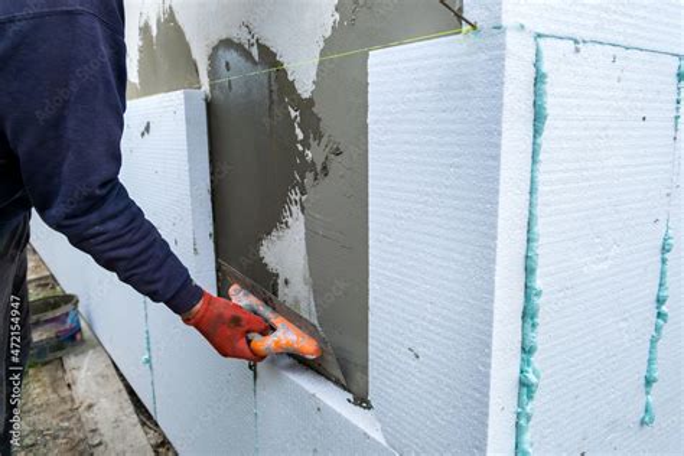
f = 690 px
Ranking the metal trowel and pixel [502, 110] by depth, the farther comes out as the metal trowel.
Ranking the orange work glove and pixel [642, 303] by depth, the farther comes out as the orange work glove.
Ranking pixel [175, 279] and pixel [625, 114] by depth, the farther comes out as pixel [175, 279].
